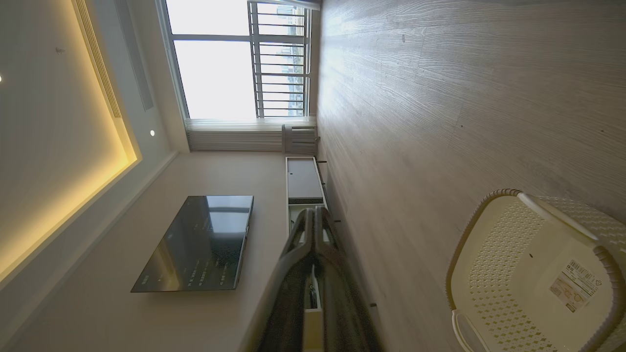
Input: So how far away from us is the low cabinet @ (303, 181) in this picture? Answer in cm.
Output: 242.0 cm.
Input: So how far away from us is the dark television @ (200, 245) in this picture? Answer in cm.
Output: 213.2 cm.
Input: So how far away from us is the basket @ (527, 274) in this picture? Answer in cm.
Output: 46.1 cm.
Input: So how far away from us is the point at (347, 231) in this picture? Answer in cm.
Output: 208.6 cm.
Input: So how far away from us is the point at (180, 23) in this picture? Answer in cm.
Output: 368.2 cm.
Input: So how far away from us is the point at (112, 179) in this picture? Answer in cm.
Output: 270.8 cm.
